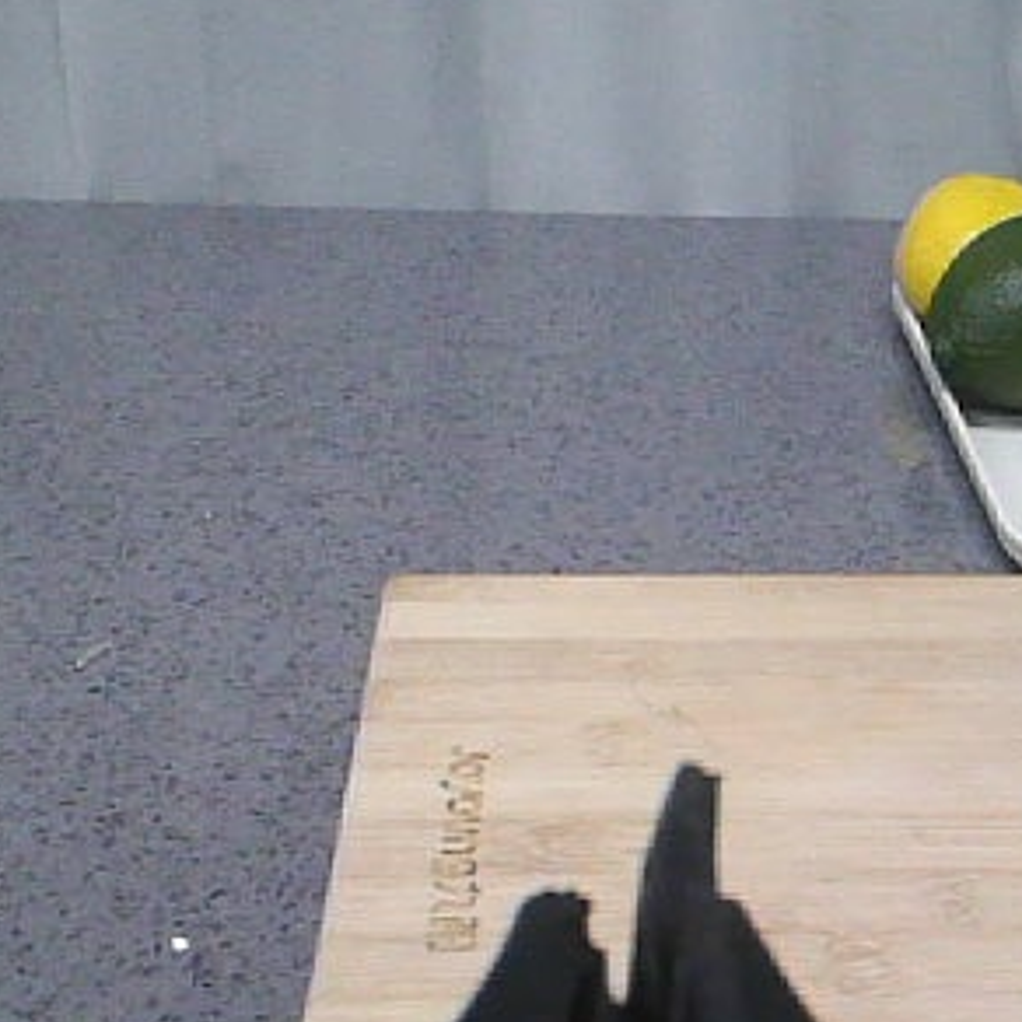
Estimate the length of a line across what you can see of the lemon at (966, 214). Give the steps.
Actual size ≈ 5.3 cm
Edge pixels: (898, 275), (1006, 180)
Apparent size = √((1006 - 898)² + (275 - 180)²) = 144 px
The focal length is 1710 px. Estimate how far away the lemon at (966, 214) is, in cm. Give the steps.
Depth = focal length · actual size / apparent size = 1710 · 5.3 / 144 = 62.9 cm
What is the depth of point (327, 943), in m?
0.335
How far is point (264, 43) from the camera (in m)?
0.760
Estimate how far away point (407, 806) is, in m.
0.373
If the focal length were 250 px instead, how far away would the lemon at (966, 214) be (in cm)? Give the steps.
Depth = focal length · actual size / apparent size = 250 · 5.3 / 144 = 9.2 cm
